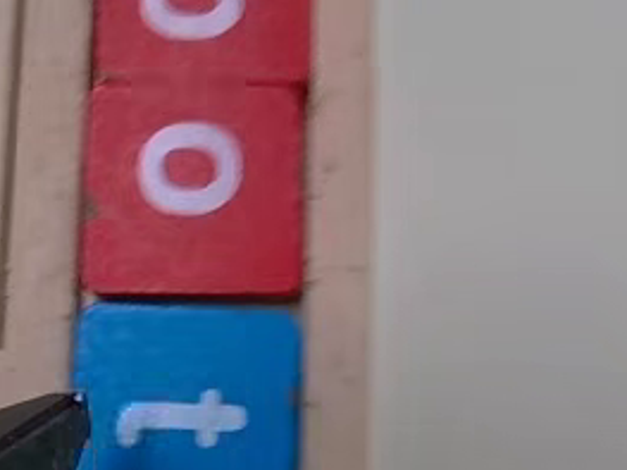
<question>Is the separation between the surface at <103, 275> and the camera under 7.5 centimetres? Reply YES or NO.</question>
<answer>NO</answer>
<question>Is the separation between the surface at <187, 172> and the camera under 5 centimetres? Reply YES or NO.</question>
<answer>NO</answer>
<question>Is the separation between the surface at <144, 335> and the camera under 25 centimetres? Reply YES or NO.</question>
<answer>YES</answer>
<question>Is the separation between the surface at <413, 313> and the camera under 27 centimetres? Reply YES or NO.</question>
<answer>YES</answer>
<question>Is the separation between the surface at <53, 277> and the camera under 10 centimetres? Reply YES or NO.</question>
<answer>NO</answer>
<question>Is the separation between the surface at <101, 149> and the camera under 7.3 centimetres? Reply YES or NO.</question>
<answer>NO</answer>
